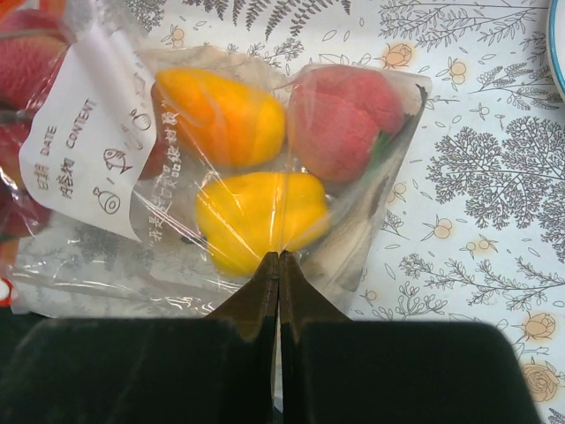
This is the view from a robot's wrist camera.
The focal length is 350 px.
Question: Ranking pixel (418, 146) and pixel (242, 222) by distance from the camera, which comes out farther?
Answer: Pixel (418, 146) is further.

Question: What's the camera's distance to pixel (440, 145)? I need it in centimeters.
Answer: 25.4 cm.

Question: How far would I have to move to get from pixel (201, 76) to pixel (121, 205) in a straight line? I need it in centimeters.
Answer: I'd say 10.8 cm.

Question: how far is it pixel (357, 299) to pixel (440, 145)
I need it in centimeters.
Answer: Somewhere around 13.0 cm.

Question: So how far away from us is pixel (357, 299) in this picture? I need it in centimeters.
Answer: 26.3 cm, roughly.

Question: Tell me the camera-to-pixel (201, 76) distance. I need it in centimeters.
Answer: 21.8 cm, roughly.

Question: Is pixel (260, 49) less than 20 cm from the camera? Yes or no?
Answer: No

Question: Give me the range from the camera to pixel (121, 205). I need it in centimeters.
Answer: I'd estimate 15.2 cm.

